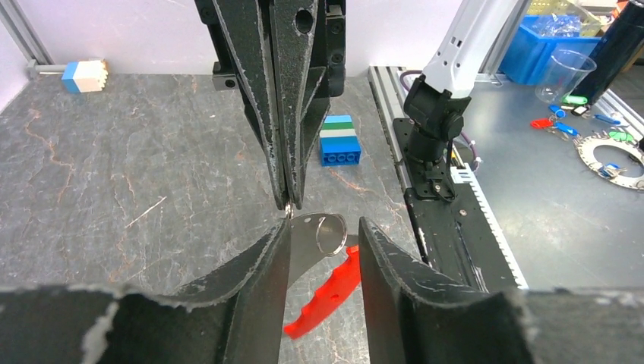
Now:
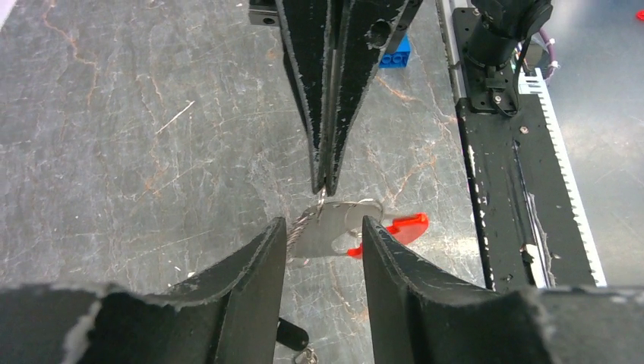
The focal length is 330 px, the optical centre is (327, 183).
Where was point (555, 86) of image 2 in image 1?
[481, 176]
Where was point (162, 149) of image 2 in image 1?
[131, 242]
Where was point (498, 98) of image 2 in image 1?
[438, 187]
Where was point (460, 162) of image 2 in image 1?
[413, 243]
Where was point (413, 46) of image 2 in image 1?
[363, 147]
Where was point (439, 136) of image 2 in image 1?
[392, 221]
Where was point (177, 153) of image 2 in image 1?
[145, 245]
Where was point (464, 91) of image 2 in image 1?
[409, 182]
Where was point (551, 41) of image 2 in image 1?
[472, 142]
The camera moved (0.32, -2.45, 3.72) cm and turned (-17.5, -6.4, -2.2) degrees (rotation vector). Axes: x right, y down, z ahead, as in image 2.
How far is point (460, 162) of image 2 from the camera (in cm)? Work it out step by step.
Same point in image 1: (413, 243)
Lens distortion: small
Corrected for the turn = (413, 243) rotated by (17.5, 6.4, 2.2) degrees = (452, 146)
Parallax in y = 146 - 162 = -16 px
Pixels from centre = 146 - 183 = -37 px
Depth = (focal length * move down - pixels from centre * move ahead) / parallax = (330 * (-2.45) - (-37) * 3.72) / (-16) = (-808.5 - (-137.64)) / (-16) = -670.86 / (-16) = 41.9 cm
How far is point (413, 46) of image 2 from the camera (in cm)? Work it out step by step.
Same point in image 1: (363, 147)
Lens distortion: small
Corrected for the turn = (363, 147) rotated by (17.5, 6.4, 2.2) degrees = (410, 38)
Parallax in y = 38 - 46 = -8 px, too small to triangulate
Depth by eye: about 50.3 cm
